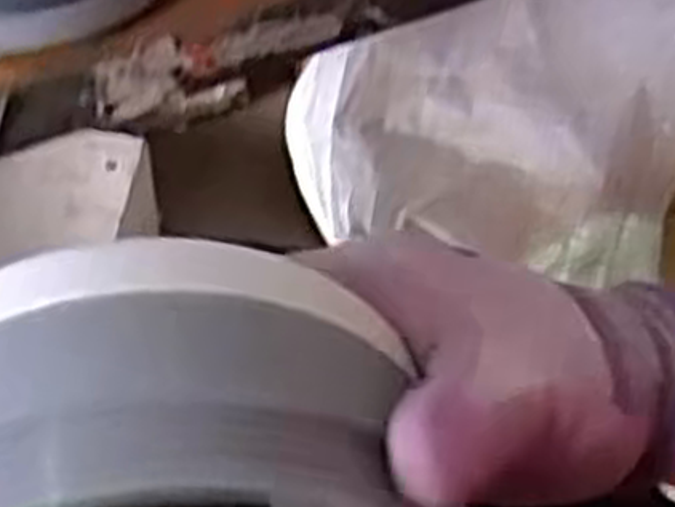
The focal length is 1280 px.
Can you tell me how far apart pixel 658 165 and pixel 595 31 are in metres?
0.108

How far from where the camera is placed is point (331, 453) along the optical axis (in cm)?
26.2

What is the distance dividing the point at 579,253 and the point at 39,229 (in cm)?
56.6

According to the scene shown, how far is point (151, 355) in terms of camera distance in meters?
0.263

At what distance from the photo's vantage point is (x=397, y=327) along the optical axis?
0.319 metres

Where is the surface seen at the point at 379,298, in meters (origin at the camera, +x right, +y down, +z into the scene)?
(0.010, 0.011, 0.321)

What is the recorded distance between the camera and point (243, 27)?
594mm

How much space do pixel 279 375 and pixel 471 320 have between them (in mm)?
69

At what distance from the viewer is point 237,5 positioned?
58.8 cm

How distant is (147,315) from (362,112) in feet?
2.371

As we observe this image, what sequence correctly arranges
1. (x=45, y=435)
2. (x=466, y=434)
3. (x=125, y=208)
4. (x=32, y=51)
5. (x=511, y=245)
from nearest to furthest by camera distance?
(x=45, y=435) < (x=466, y=434) < (x=32, y=51) < (x=511, y=245) < (x=125, y=208)

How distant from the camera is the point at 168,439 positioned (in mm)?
249

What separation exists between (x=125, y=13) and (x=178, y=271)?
291mm

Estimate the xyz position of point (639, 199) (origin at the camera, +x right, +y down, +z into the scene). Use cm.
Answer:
(18.8, -3.2, 84.4)

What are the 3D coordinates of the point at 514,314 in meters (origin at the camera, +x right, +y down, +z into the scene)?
(0.044, 0.016, 0.331)

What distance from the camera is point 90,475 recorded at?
0.785ft

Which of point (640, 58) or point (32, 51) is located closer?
point (32, 51)

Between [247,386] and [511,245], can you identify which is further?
[511,245]

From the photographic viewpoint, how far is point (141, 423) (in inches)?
9.84

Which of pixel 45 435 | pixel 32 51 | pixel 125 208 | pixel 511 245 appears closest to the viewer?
pixel 45 435

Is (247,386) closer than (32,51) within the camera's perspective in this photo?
Yes

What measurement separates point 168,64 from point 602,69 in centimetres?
40.3

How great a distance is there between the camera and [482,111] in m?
0.932
